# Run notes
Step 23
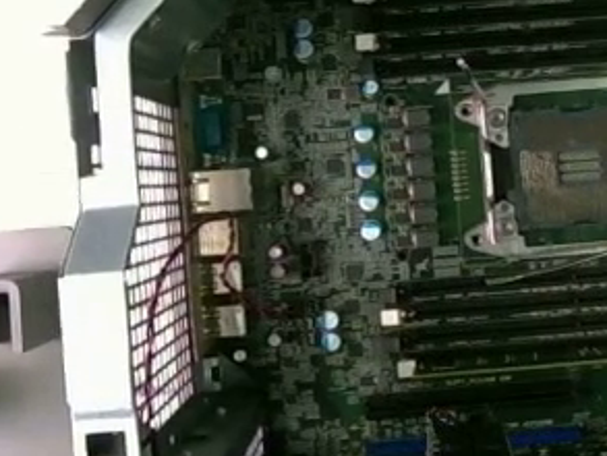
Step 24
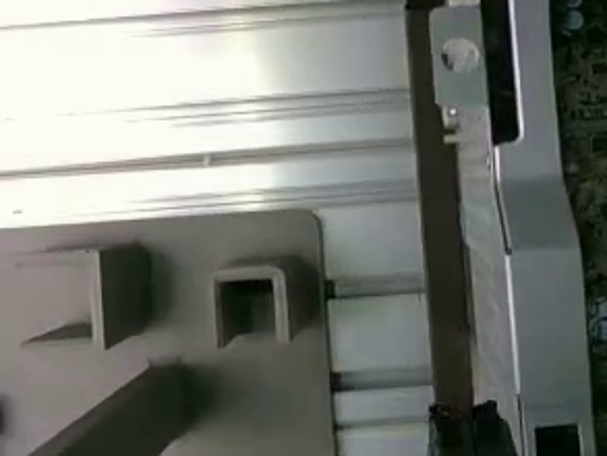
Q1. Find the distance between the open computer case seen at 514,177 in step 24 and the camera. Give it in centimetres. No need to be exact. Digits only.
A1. 19

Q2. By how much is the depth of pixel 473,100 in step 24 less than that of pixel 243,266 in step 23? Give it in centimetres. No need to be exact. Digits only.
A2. 16

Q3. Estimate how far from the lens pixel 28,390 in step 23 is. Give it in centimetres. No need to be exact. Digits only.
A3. 39

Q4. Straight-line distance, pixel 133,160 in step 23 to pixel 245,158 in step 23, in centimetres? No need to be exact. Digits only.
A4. 13

